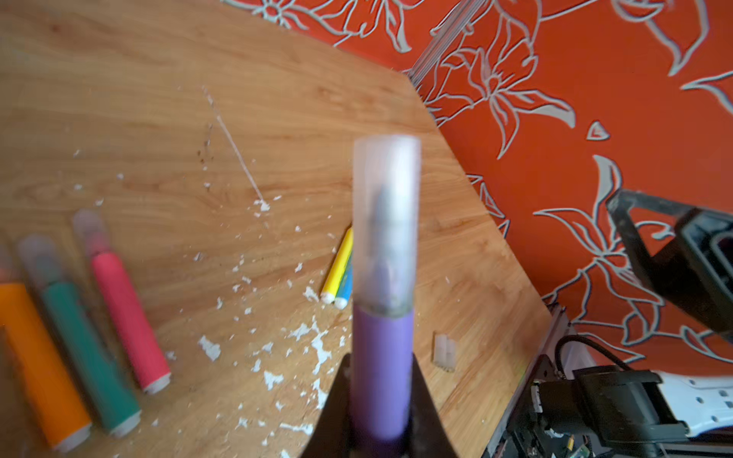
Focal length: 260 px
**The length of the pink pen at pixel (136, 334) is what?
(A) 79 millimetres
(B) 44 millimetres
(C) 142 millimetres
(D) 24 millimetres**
C

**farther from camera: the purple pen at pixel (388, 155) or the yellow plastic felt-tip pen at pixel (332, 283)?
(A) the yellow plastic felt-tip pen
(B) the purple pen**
A

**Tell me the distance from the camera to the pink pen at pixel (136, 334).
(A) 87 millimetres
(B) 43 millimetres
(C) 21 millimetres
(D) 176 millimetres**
D

